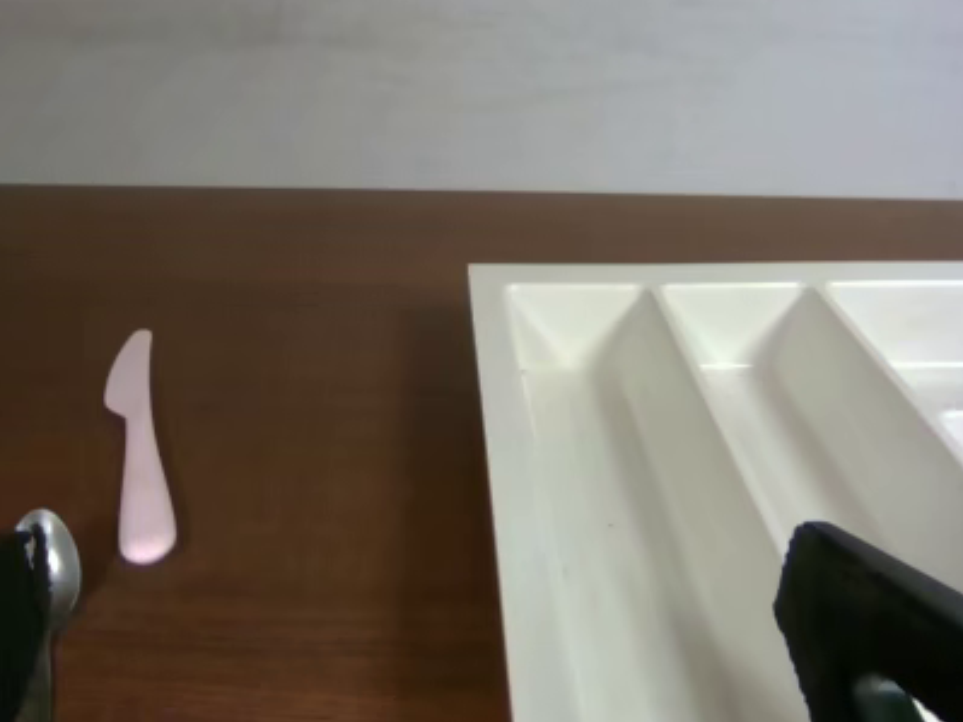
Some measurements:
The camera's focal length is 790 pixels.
Operator: I need the approach-axis distance from the fingertips to the pale plastic utensil located at (150, 532). A rough figure will do.
Robot: 0.16 metres
Operator: How far do the fingertips need to slide left or right to match up with the pale plastic utensil located at (150, 532)? A rough figure will do.
Robot: Left by 0.10 metres
